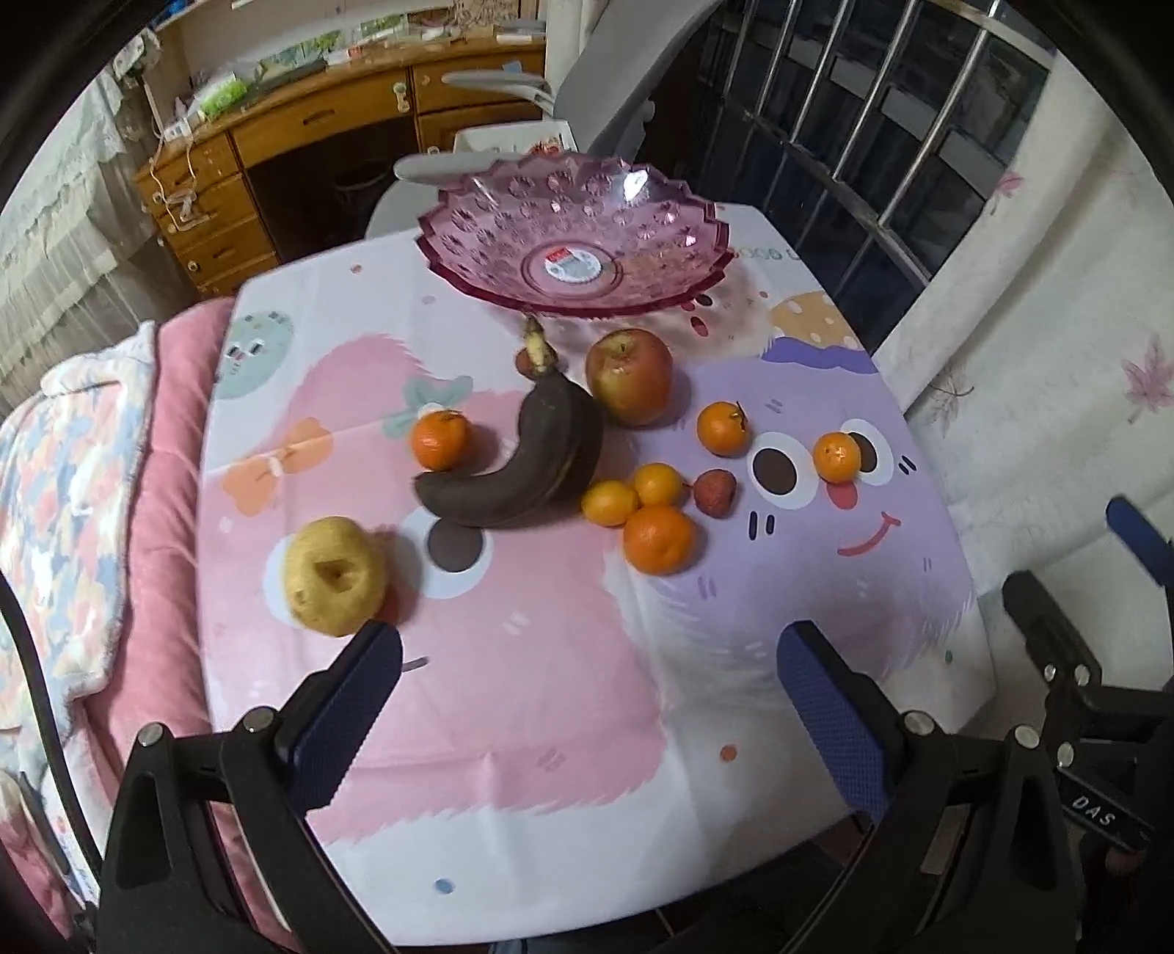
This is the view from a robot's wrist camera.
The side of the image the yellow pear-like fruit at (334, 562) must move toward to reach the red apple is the right.
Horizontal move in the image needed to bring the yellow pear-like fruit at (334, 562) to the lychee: right.
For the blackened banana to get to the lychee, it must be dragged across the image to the right.
